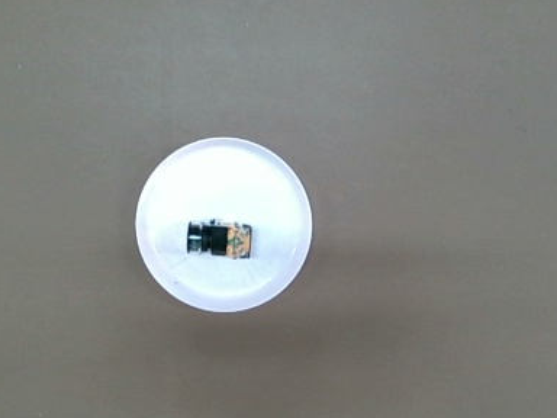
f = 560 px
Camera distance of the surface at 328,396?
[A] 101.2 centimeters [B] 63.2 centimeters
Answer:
B
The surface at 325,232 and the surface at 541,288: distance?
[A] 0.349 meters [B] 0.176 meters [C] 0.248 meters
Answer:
C
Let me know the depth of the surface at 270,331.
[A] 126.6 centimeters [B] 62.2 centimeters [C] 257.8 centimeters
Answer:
B
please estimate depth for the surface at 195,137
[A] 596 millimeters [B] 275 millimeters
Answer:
A
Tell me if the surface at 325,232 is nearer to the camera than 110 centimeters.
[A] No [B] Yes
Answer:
B
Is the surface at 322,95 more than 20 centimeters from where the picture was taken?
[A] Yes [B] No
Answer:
A
